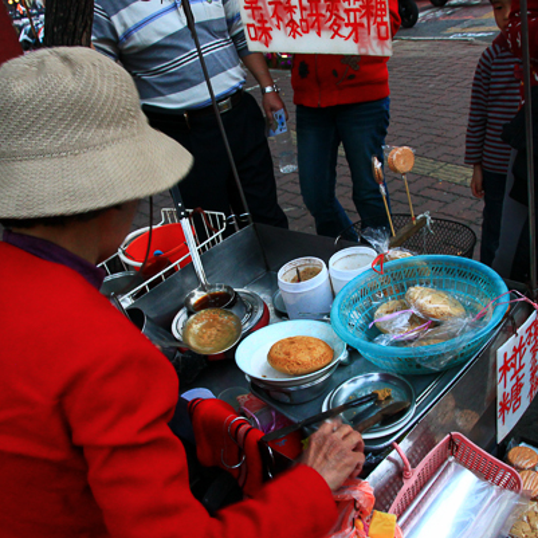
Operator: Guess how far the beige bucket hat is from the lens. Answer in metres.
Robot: About 0.73 m.
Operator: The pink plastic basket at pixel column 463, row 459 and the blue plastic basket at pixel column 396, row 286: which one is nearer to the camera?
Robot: The pink plastic basket.
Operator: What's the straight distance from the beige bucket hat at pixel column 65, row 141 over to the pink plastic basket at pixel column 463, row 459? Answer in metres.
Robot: About 0.81 m.
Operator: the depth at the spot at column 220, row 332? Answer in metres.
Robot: About 1.26 m.
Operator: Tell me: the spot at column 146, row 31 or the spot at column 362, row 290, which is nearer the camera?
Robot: The spot at column 362, row 290.
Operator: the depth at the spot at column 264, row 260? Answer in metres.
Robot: About 1.60 m.
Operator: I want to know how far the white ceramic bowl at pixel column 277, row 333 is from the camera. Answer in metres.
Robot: About 1.19 m.
